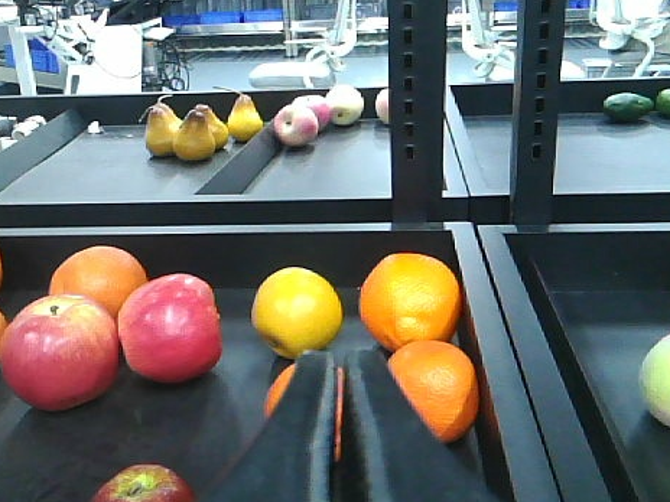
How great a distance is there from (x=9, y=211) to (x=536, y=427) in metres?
0.720

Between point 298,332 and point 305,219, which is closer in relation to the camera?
point 298,332

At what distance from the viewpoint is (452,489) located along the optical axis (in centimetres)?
7.7

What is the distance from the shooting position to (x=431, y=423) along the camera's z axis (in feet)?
1.684

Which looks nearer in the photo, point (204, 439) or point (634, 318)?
point (204, 439)

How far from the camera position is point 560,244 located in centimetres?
74.6

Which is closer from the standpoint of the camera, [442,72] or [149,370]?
[149,370]

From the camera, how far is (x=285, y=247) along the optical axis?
0.788 meters

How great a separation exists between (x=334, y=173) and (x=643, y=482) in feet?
2.508

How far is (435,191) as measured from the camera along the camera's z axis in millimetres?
790

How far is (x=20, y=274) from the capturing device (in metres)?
0.822

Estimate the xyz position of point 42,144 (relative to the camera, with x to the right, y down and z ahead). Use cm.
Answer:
(-55.3, -20.2, 136.1)

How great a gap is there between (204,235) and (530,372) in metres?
0.411

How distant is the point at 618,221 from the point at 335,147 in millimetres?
604

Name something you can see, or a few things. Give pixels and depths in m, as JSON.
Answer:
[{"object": "raised tray wall", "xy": [497, 380], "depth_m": 0.500}]

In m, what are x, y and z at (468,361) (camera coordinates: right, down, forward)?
(0.099, 0.082, 0.534)

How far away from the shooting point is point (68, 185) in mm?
1188

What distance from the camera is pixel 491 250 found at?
0.707m
